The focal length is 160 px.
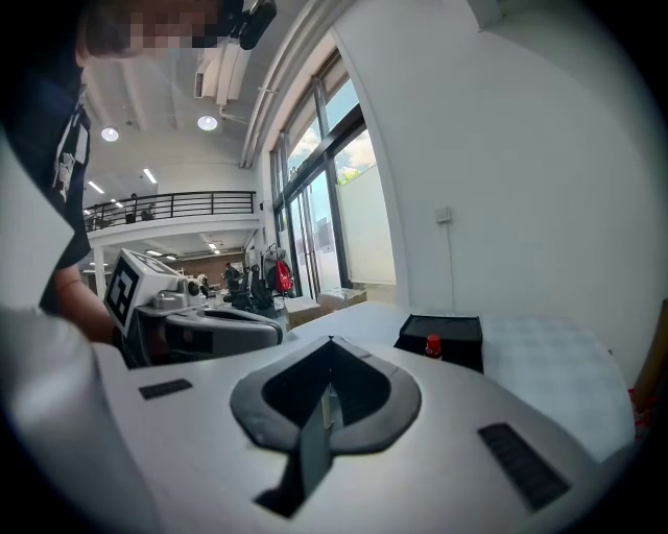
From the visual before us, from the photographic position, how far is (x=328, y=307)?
1594 mm

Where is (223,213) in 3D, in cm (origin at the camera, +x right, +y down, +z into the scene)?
(-347.6, -154.6, 424.3)

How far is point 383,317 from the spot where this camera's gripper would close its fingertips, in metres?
0.76

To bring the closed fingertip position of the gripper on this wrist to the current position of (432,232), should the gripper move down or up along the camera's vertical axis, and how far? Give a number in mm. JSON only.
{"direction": "up", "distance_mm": 236}

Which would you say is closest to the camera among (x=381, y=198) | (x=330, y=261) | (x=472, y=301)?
(x=472, y=301)

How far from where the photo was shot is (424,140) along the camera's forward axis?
763 mm

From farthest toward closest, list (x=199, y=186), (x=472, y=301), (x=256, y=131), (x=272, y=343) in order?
(x=199, y=186) → (x=256, y=131) → (x=472, y=301) → (x=272, y=343)

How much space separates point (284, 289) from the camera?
2988mm

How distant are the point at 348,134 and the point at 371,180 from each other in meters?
0.75

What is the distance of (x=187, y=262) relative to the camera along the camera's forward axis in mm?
4317

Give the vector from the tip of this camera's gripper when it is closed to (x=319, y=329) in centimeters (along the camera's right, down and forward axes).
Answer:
(-6.6, 28.0, 64.1)

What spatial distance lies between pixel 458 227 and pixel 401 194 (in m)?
0.43

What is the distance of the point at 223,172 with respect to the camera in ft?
13.71

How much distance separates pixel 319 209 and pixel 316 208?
0.10m

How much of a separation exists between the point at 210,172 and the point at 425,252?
619.8 cm

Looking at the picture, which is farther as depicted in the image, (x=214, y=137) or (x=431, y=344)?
(x=214, y=137)

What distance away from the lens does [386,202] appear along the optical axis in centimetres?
106.5

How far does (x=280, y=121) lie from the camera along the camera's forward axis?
3.04 m

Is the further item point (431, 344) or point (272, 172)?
point (272, 172)

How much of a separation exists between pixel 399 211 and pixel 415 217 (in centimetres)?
13.3

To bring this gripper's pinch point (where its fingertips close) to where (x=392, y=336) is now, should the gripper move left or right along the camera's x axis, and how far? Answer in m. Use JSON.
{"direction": "right", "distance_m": 0.239}

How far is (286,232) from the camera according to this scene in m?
3.56

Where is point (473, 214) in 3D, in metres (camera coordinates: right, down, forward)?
(0.725, -0.252, 0.648)

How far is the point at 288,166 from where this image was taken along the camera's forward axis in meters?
3.33

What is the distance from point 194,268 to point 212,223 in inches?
74.94

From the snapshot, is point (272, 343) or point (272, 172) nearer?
point (272, 343)

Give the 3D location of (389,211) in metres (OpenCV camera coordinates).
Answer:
(0.391, -0.363, 1.053)
